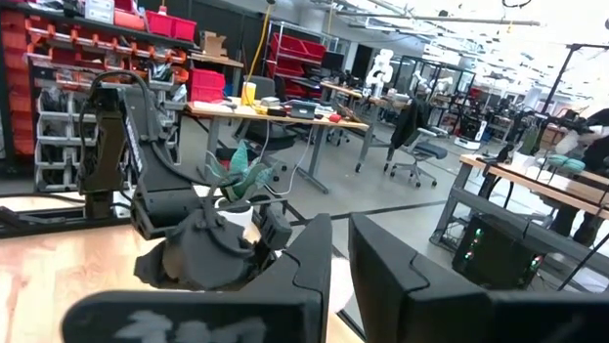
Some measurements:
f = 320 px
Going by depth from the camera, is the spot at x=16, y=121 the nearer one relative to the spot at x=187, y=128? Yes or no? yes
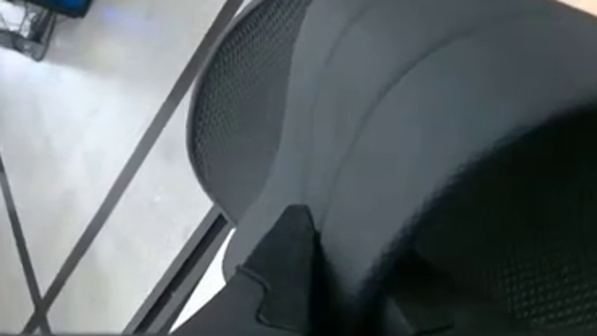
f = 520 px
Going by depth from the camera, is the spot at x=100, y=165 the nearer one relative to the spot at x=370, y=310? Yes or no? no
